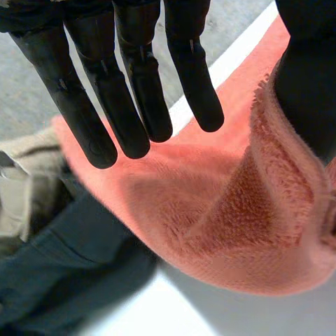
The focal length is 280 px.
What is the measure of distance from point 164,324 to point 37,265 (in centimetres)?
9.6

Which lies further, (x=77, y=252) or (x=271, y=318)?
(x=77, y=252)

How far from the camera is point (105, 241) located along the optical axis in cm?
20.2

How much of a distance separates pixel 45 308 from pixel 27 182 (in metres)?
0.105

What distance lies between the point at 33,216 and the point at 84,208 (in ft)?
0.243

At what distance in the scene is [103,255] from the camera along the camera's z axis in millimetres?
203

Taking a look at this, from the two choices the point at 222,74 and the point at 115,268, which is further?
the point at 222,74

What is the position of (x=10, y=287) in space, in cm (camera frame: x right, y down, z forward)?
(-10.9, 8.3, 19.3)

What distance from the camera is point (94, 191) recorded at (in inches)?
7.79

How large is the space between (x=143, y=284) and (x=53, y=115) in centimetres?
46.2

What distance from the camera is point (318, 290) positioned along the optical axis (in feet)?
0.438

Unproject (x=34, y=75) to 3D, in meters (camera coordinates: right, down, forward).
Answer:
(-0.266, -0.184, 0.558)

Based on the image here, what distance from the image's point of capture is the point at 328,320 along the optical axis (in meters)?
0.122

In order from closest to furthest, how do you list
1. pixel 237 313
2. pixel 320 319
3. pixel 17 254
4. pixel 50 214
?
1. pixel 320 319
2. pixel 237 313
3. pixel 17 254
4. pixel 50 214

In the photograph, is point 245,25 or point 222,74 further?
point 245,25

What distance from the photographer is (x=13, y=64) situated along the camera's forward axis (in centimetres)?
54.4

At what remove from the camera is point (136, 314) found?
0.692ft

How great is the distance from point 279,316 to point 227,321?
0.032 meters

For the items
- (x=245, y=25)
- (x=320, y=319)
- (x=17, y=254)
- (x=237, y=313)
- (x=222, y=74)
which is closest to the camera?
(x=320, y=319)

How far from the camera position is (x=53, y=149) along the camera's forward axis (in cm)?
28.3

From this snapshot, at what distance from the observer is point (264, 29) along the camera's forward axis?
0.573 meters

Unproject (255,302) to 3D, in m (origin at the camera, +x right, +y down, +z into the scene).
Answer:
(0.050, 0.076, 0.152)

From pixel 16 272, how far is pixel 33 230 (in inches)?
2.04
